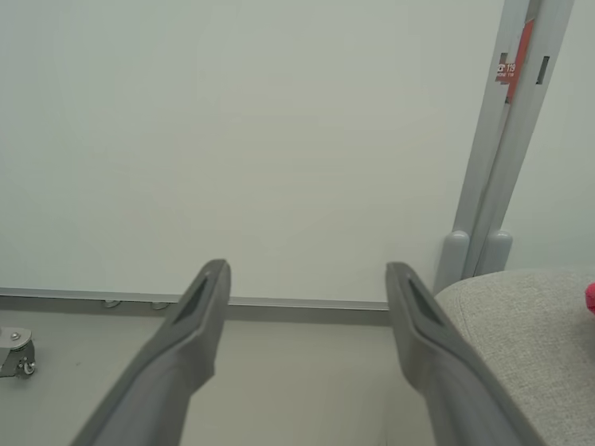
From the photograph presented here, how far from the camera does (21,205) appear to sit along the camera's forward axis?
26.89 inches

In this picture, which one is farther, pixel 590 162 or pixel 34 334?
pixel 34 334

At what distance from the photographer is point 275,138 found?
0.60 meters

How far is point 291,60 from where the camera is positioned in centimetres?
55.5

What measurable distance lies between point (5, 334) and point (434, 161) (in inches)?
31.66

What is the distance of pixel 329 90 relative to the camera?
1.870ft

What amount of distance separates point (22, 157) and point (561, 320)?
772mm

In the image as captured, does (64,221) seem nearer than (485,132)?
No

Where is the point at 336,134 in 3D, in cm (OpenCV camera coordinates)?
(5.9, -13.2, 59.7)

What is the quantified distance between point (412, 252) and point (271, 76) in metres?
0.37

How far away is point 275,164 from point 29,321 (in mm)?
658

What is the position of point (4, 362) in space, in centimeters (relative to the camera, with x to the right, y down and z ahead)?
(-52.2, 24.6, 64.5)

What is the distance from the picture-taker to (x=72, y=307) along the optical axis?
0.85m

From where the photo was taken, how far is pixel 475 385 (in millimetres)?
67

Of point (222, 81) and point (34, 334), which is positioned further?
point (34, 334)

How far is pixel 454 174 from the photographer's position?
2.006 feet

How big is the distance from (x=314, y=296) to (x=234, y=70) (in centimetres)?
41.0

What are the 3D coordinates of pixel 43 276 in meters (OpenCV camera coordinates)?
(-0.509, 0.106, 0.754)

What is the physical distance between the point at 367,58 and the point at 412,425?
45.9 centimetres

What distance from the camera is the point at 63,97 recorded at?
23.41 inches

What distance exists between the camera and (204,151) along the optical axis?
0.62 m
